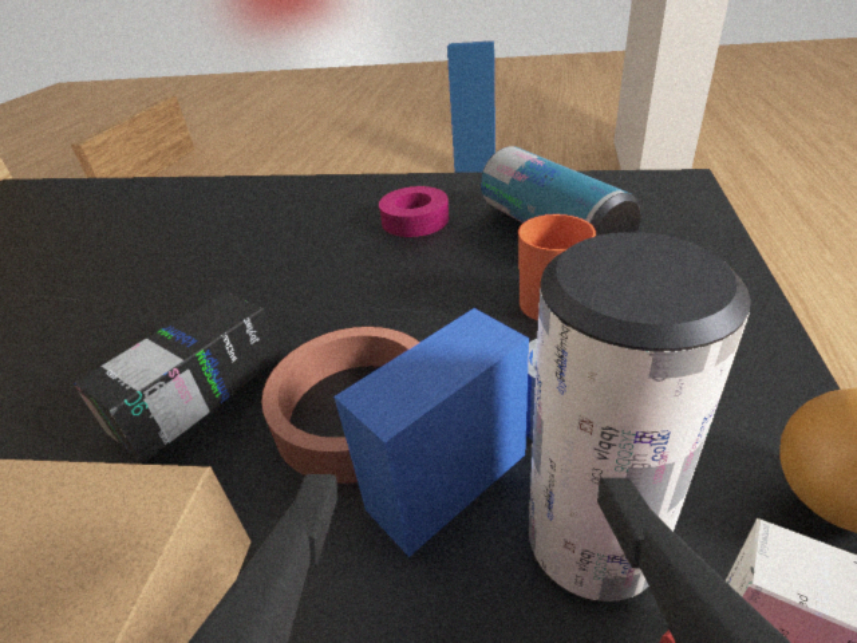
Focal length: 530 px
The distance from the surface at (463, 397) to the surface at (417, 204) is 31.1 cm.
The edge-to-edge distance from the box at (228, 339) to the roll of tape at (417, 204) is 16.2 cm.
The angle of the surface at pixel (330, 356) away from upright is 0°.
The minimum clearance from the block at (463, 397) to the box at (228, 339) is 11.8 cm.
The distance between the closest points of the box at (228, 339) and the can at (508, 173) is 21.3 cm.
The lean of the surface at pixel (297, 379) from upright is 0°.
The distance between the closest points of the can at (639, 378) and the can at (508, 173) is 18.2 cm.
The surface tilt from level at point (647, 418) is 90°.
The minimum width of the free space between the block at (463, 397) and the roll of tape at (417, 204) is 21.3 cm.
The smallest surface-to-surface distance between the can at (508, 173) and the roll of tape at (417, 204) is 2.9 cm.
